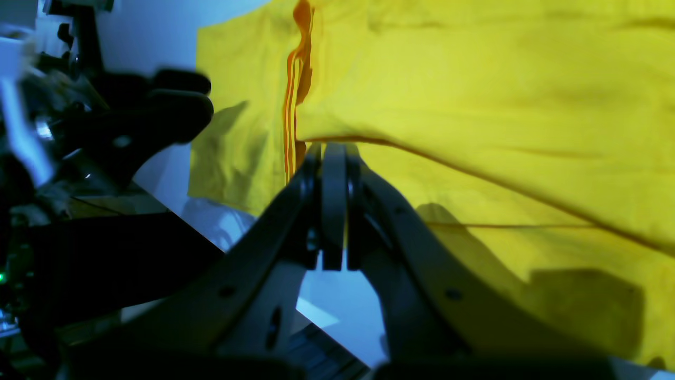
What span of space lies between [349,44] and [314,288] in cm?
22.3

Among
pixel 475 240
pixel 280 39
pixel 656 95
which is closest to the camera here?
pixel 656 95

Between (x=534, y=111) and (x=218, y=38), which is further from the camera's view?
(x=218, y=38)

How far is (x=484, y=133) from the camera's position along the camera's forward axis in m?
0.17

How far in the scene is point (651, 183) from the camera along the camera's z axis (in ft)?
0.44

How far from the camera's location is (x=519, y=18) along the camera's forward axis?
0.16 m

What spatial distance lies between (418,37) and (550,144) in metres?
0.11

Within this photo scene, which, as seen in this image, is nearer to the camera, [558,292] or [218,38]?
[558,292]

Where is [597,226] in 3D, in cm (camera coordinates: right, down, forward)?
(13.4, 1.8, 14.8)

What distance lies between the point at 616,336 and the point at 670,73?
12.8 cm

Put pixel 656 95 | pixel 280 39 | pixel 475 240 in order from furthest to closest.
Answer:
pixel 280 39 > pixel 475 240 > pixel 656 95

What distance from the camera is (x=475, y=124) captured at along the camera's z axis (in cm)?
17.8

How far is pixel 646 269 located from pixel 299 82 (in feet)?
0.88

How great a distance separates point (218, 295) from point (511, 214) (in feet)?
0.56

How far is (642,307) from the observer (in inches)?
5.42

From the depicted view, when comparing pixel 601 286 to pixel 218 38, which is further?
pixel 218 38

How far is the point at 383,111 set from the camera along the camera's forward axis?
0.703ft

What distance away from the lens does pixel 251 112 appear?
0.33 meters

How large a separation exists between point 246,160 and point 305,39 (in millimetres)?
148

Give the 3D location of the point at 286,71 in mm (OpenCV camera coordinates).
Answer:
(-50, -117, 284)

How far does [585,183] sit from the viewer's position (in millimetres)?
149

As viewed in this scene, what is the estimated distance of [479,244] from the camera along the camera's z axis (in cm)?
18.3

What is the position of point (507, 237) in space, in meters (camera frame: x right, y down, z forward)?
(0.102, 0.028, 0.173)
